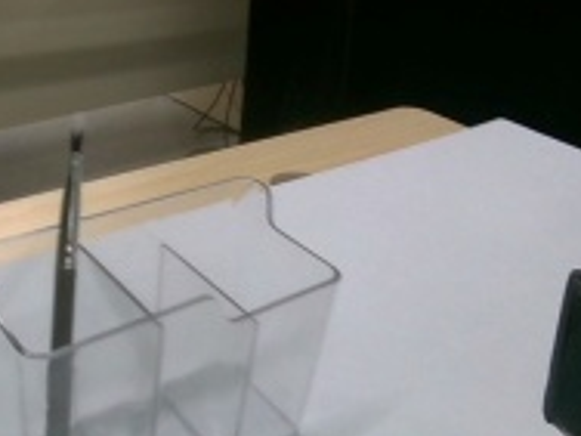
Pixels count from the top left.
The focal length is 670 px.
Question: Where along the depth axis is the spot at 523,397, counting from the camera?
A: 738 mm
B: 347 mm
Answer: B

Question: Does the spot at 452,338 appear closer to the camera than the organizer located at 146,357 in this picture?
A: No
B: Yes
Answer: A

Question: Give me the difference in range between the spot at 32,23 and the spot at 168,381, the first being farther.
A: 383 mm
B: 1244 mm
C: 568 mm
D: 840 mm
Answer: B

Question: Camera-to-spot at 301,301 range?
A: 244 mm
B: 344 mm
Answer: A

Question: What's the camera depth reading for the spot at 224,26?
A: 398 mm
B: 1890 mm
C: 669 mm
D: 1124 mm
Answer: B

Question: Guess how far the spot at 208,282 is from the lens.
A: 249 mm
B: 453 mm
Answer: A

